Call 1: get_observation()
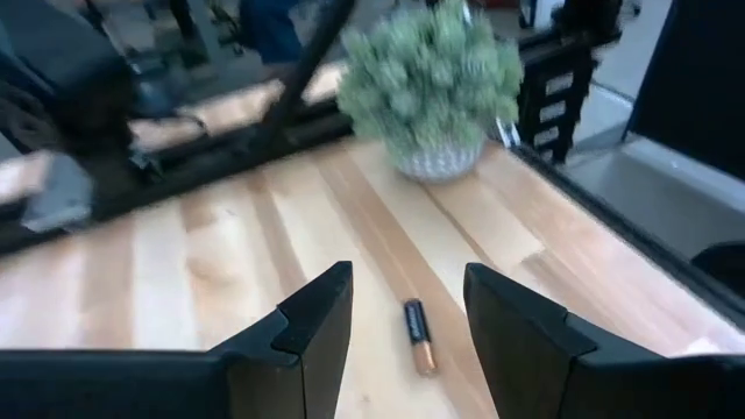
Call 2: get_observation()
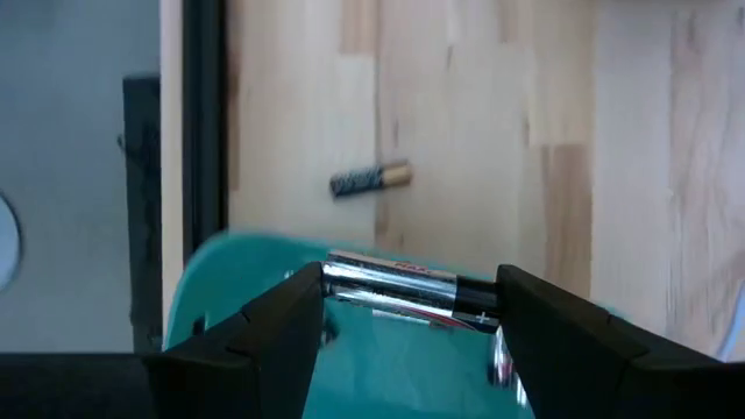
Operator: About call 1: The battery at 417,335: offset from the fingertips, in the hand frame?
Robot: Right: 1.6 centimetres, down: 10.1 centimetres, forward: 10.5 centimetres
